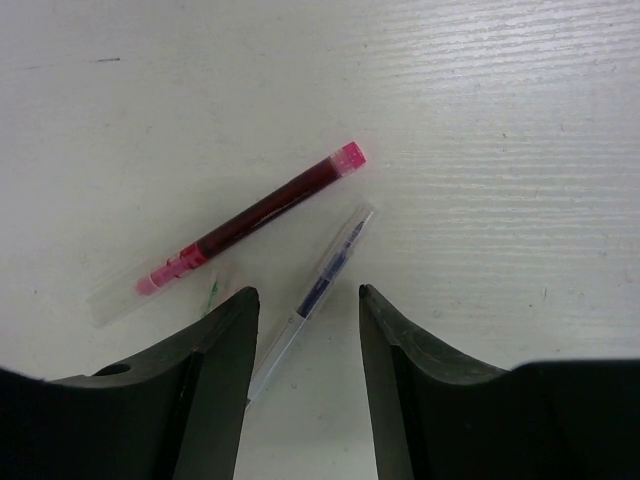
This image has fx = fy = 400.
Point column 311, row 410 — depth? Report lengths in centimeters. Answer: It's roughly 18.2 centimeters from the lens.
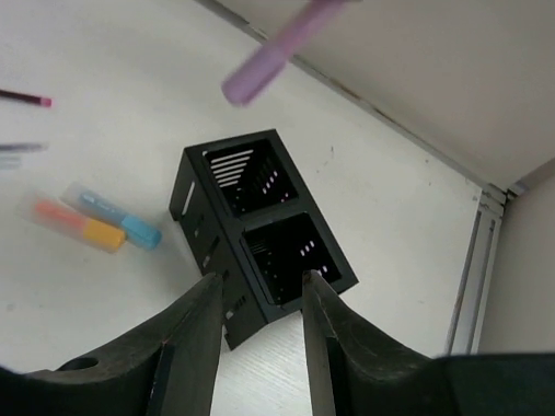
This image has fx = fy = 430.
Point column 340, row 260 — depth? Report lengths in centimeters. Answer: It's roughly 42.4 centimeters from the lens.
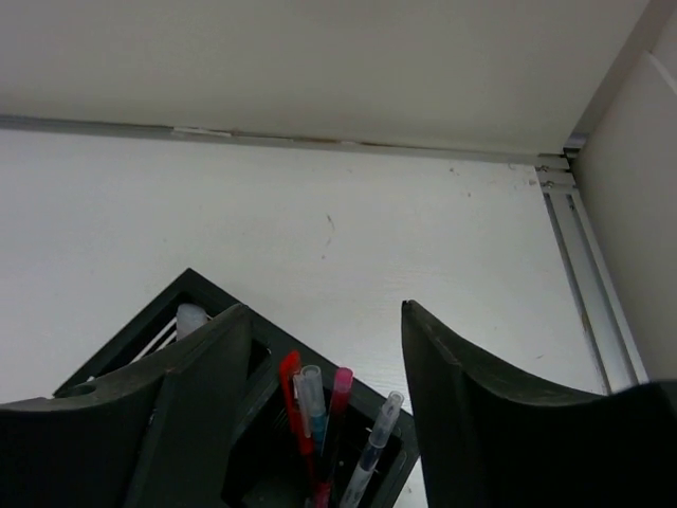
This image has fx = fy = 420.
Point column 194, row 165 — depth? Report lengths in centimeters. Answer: It's roughly 52.5 centimeters from the lens.
